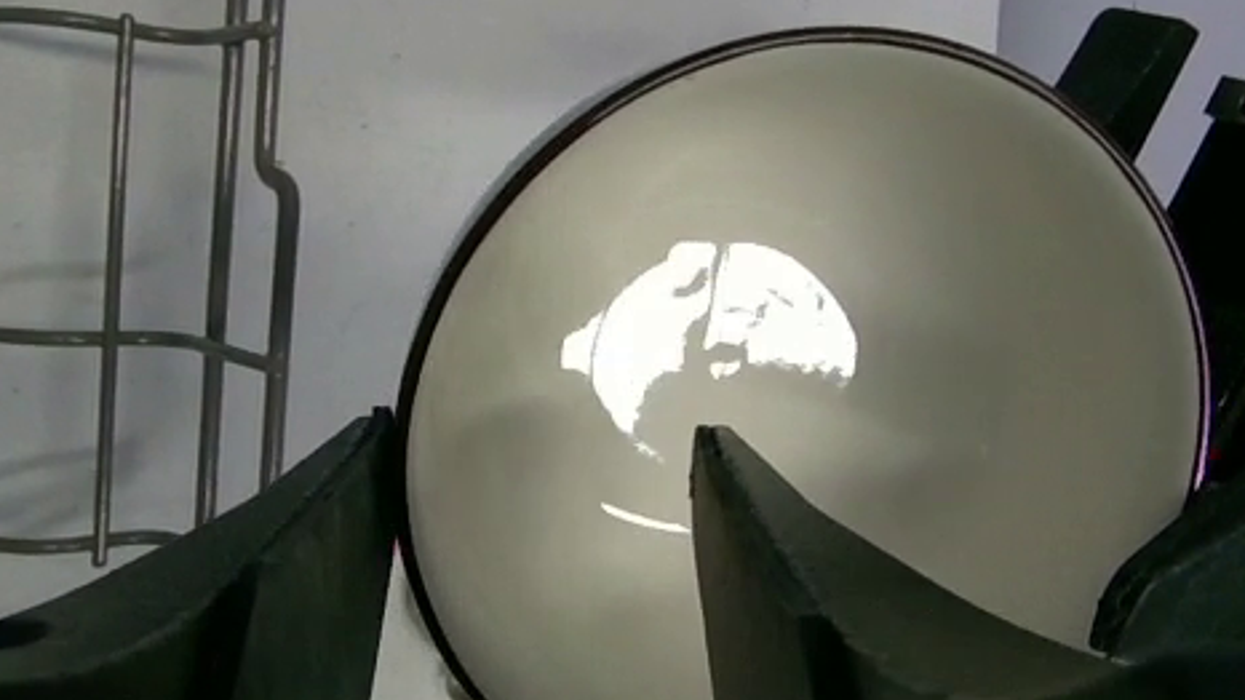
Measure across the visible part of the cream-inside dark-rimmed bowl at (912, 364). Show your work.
Real size: about 12.0 cm
Edges: (411, 586), (1157, 208)
Apparent size = sqrt((1157 - 411)^2 + (586 - 208)^2) = 836 px
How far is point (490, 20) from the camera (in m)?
0.421
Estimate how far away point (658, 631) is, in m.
0.169
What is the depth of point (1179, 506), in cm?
16.5
